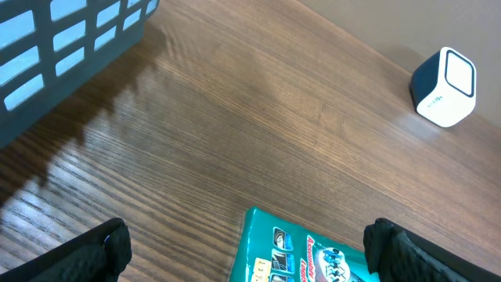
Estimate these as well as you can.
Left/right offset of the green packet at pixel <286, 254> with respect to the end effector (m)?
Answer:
Something like 0.028 m to the right.
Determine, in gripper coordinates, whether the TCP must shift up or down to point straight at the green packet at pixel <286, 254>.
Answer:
It's down.
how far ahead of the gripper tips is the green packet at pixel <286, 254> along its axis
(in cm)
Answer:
Around 6.6 cm to go.
